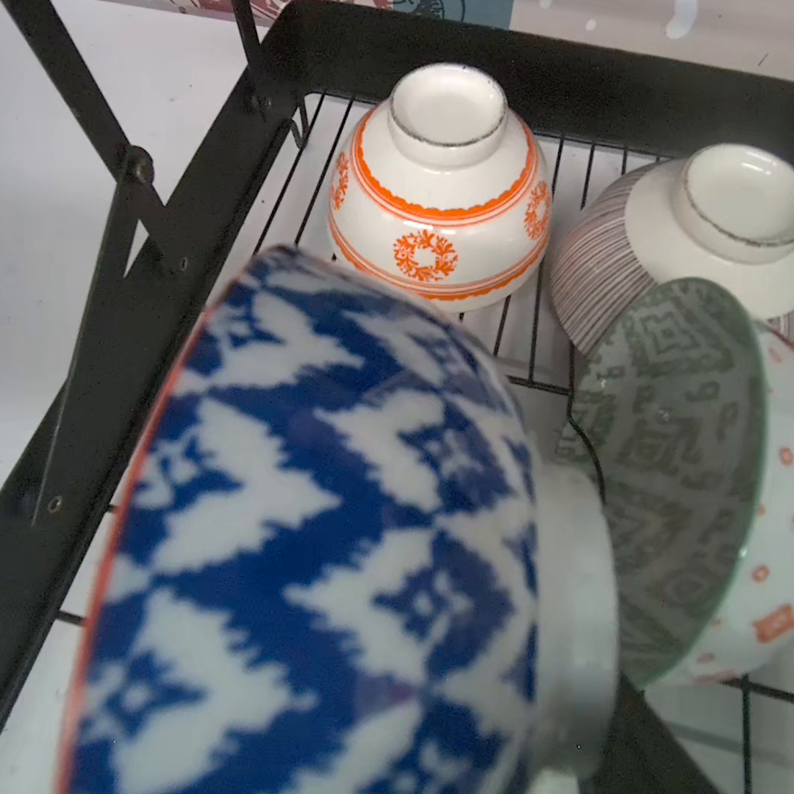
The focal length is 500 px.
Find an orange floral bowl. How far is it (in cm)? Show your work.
Pixel: (438, 206)
Opposite edges: (349, 136), (548, 232)
Apparent size = sqrt((548 - 349)**2 + (232 - 136)**2) = 221 px
Physical size ~ 9.7 cm
Depth = focal length * physical size / apparent size = 500 * 9.7 / 221 = 21.9 cm
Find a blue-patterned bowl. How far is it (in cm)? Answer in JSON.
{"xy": [324, 530], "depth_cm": 4.9}
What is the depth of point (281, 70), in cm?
26.0
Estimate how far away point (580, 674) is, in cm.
6.6
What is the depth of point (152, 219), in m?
0.179
